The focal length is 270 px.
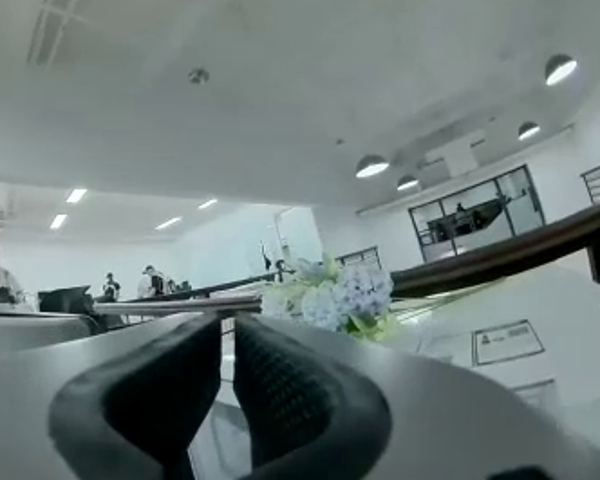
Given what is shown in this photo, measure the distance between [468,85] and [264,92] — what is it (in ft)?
12.085

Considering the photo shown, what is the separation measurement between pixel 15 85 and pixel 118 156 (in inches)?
50.31

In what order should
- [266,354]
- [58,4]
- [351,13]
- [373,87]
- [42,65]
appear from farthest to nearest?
1. [373,87]
2. [351,13]
3. [42,65]
4. [58,4]
5. [266,354]

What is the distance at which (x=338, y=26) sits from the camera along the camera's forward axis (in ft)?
8.476

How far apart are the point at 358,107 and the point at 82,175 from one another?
408.5 cm

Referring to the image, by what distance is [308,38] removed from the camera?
266.0 cm

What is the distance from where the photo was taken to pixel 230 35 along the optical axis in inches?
91.00

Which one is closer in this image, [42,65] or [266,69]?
[42,65]

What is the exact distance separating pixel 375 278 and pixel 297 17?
3.193m

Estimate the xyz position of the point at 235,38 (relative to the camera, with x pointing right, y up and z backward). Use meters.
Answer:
(-0.623, 2.175, -2.381)

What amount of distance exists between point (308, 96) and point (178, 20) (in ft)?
7.138

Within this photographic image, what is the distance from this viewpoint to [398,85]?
12.656 feet

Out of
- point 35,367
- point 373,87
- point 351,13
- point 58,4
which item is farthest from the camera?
point 373,87

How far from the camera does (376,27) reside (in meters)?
2.714

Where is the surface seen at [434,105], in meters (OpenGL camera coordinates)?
(2.599, 2.333, -4.574)

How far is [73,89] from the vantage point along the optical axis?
71.70 inches

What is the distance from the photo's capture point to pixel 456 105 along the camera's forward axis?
4676 millimetres

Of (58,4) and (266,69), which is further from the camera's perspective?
(266,69)

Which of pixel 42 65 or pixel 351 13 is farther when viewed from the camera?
pixel 351 13

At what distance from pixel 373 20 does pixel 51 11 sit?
133.51 inches

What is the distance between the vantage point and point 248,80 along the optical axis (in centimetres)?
305.4

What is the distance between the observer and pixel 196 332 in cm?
9.3

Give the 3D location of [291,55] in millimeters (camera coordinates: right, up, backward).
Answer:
(-14, 2224, -2844)
